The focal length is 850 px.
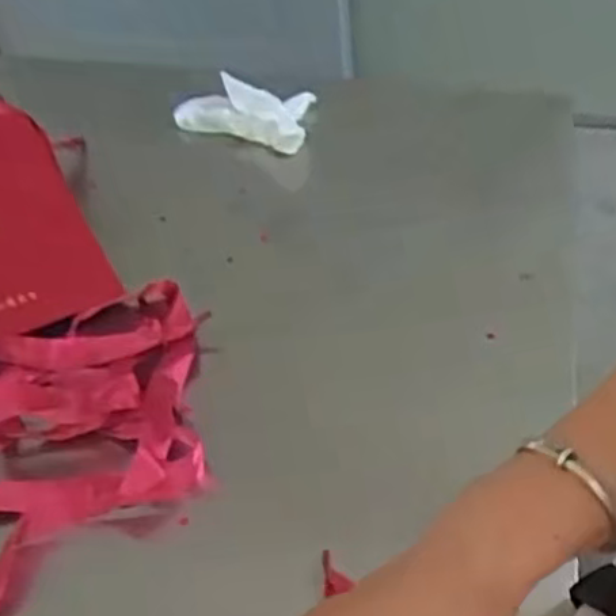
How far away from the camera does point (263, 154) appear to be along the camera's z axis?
727mm

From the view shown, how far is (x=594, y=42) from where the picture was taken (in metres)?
0.538

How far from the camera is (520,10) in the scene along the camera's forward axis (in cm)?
50.6

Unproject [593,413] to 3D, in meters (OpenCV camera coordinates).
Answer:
(0.110, 0.040, 0.315)

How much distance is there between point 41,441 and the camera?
0.526 m

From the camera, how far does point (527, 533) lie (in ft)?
0.974

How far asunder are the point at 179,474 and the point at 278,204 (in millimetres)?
281

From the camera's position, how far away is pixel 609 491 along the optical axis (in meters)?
0.308

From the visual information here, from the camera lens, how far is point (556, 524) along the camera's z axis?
30.0cm

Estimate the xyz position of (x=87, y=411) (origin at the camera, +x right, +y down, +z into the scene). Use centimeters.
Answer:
(-12.6, 6.4, 52.1)

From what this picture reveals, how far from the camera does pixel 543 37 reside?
0.529 meters

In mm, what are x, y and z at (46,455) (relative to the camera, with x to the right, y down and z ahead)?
(-155, 92, 537)

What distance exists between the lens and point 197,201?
2.208ft
